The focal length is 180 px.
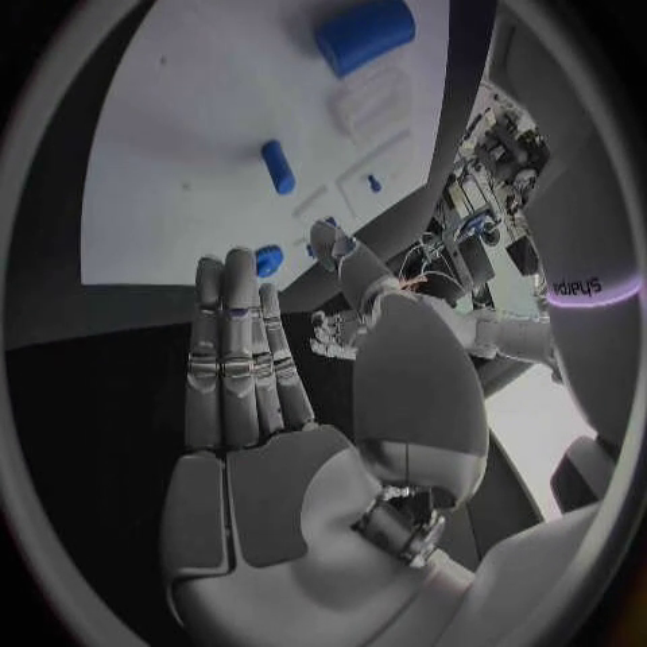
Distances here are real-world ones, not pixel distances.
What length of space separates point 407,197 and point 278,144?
0.31 metres

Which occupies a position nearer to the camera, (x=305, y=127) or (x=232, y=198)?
(x=305, y=127)

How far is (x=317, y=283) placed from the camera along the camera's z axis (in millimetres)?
563

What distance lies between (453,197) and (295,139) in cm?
145.4

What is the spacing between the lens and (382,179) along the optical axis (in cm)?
23.1

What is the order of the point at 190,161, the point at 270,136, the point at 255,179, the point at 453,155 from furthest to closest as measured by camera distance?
the point at 453,155 > the point at 255,179 > the point at 270,136 > the point at 190,161

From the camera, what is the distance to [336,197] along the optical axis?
23.2 cm

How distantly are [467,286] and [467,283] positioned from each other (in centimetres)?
1.6

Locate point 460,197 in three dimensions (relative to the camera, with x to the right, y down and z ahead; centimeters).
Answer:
(104.7, -73.8, 97.6)

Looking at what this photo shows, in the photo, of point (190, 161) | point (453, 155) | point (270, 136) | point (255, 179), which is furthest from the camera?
point (453, 155)

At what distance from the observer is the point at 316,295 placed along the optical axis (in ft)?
2.25

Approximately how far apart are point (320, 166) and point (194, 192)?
0.13 m

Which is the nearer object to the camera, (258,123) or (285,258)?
(258,123)

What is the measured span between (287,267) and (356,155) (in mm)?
218

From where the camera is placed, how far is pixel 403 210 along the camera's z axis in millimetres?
369

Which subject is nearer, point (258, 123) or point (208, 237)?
point (258, 123)

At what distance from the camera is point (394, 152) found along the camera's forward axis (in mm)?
188

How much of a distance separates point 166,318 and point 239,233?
202 millimetres

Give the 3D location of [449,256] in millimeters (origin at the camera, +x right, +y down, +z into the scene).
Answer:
(978, -391, 1115)

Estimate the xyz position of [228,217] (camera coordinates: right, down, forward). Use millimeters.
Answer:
(-98, -92, 172)

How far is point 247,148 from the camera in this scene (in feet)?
0.38

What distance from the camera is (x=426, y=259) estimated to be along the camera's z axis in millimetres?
1151

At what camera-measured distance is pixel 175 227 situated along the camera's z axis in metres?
0.14
